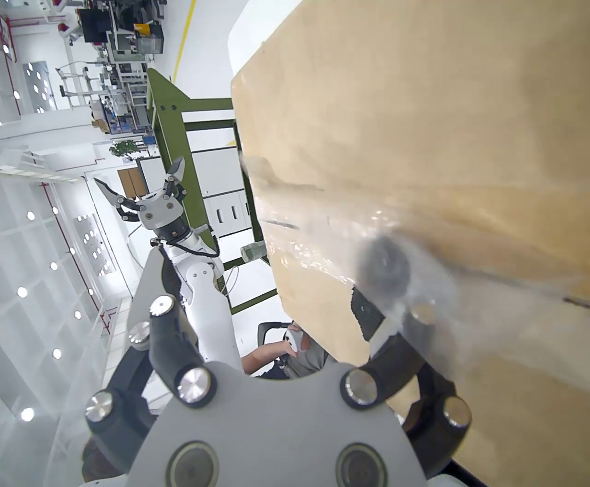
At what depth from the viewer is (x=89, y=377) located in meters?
4.690

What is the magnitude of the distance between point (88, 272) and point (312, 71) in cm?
776.5

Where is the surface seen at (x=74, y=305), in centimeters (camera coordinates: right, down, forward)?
(-533.9, 174.8, 527.0)

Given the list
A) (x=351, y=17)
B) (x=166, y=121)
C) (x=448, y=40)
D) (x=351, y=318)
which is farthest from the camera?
(x=166, y=121)

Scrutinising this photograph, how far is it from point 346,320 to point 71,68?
6.734 meters

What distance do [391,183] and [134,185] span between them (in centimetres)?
179.0

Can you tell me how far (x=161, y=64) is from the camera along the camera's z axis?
327.3cm

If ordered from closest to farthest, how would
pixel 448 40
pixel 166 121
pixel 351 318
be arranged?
1. pixel 448 40
2. pixel 351 318
3. pixel 166 121

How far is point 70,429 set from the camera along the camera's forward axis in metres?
3.750

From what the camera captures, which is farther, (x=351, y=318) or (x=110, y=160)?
(x=110, y=160)

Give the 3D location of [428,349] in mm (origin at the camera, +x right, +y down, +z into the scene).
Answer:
(51, 40, 73)

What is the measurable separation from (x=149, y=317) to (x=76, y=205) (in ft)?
24.777

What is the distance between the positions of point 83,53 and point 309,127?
6.444 metres

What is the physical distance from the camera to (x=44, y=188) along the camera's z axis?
5.299 meters

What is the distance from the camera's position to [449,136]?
0.069m

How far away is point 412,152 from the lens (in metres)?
0.080

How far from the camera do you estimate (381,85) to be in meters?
0.082

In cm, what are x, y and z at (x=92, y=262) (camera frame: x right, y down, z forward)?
(-517.8, 68.5, 567.6)

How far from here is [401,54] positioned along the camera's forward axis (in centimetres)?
7.2

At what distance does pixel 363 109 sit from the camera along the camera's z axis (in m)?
0.091

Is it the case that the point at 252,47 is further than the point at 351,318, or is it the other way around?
the point at 252,47

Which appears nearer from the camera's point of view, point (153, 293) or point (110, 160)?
point (153, 293)

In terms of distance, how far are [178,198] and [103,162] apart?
6.672 meters
